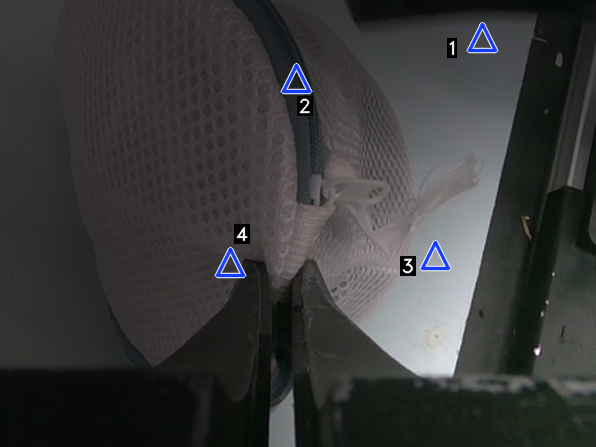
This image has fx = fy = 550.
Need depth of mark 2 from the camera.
Mark 2 sits about 0.132 metres away.
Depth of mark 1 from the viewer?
I'd say 0.343 metres.
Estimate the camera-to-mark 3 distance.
I'd say 0.308 metres.
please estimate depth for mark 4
0.144 metres, roughly.
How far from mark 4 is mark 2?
My estimate is 0.050 metres.
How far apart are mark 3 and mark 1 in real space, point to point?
Somewhere around 0.144 metres.
